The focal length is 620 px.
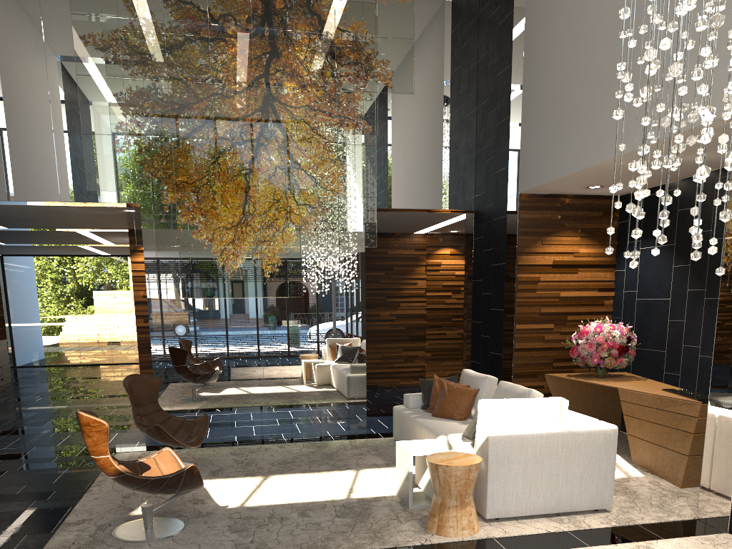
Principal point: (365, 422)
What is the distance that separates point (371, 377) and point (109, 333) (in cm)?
845

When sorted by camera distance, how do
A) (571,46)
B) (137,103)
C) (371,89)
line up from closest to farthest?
(571,46), (137,103), (371,89)

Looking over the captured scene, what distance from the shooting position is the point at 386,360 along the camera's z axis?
1154 cm

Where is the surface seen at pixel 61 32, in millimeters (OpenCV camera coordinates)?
(-3477, -4448, 7029)

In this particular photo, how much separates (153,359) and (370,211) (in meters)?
3.32

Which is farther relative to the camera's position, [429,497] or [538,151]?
[538,151]

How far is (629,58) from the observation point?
5.05m

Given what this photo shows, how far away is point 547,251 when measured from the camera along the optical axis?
23.9ft

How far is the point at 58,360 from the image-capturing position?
635 inches

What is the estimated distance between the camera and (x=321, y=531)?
438cm

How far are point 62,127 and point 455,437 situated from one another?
19.4ft

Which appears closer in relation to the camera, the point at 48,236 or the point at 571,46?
the point at 571,46

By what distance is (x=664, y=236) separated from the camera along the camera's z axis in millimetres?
2314

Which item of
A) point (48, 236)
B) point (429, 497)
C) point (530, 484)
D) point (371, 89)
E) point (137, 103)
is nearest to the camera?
point (530, 484)

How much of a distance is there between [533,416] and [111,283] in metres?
14.3

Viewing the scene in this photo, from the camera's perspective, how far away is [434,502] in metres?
4.35

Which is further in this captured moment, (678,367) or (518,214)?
(518,214)

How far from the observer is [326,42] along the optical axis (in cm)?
678

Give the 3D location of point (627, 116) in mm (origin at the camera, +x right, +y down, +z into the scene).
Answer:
(2172, -2540, 5109)

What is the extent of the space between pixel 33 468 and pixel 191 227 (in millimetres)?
3052

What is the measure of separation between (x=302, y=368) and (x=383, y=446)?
2.05 meters

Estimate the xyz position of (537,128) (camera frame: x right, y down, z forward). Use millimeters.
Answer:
(1837, -3145, 6587)

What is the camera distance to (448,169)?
27.0 feet
